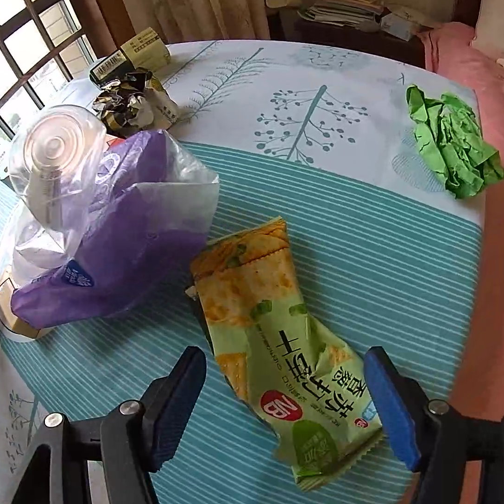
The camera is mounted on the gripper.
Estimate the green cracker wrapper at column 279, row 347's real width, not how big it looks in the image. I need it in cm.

Something like 5.1 centimetres.

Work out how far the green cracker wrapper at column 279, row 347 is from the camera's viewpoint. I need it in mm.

I'd estimate 123 millimetres.

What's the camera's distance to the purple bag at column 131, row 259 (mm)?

118 millimetres from the camera.

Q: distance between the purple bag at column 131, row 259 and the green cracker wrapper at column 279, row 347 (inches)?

Close to 3.1 inches.

